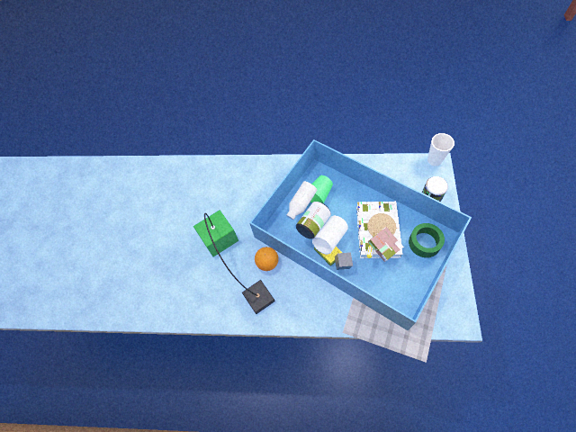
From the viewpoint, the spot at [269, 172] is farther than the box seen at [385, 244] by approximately 0.9 feet.
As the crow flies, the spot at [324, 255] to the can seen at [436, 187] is 1.4 feet.
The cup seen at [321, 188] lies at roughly 4.7 feet from the camera.
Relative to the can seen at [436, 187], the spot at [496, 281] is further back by 1.8 feet.
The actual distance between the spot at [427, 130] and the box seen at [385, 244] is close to 4.3 feet.
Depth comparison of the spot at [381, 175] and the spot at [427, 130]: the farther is the spot at [427, 130].
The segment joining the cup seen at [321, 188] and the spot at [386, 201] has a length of 0.8 feet.
